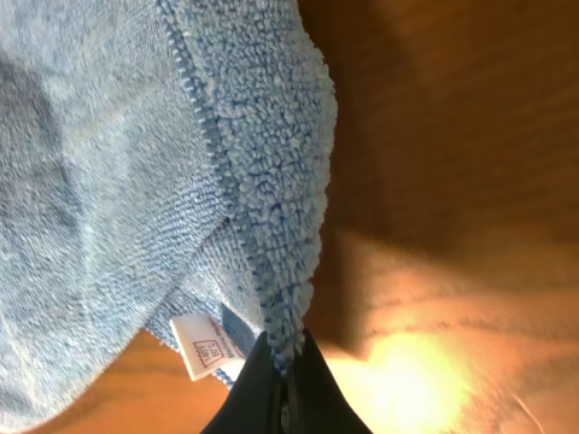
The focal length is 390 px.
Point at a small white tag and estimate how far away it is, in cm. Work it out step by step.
Position in the image: (199, 347)
Endpoints: (182, 356), (229, 339)
Size in the image = √((229 − 182)² + (356 − 339)²) = 50 px
Actual size ≈ 1.6 cm
Distance = focal length × actual size / size in the image = 390 × 1.6 / 50 = 12.5 cm
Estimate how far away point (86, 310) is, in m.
0.16
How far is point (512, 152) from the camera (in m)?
0.10
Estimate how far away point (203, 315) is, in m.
0.14
